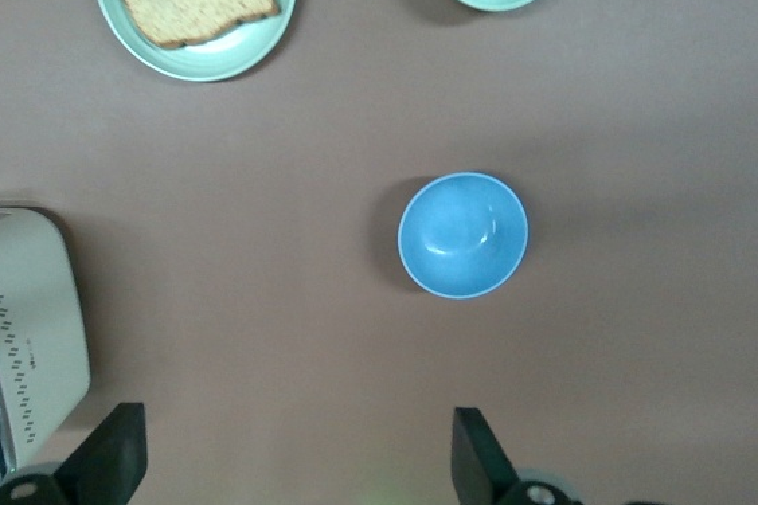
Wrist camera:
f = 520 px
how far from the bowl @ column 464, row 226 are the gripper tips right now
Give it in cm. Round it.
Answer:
Around 45 cm.
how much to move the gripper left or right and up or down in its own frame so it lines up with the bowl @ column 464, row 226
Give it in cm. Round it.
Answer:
Right by 16 cm and up by 4 cm.
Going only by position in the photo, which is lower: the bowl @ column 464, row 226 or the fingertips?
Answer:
The fingertips.
